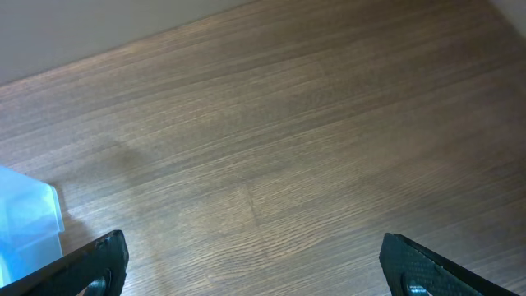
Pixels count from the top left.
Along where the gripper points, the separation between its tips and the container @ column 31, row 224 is 145 mm.
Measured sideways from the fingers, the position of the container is 242 mm left.
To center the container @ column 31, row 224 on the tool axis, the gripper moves 242 mm left and 119 mm down.
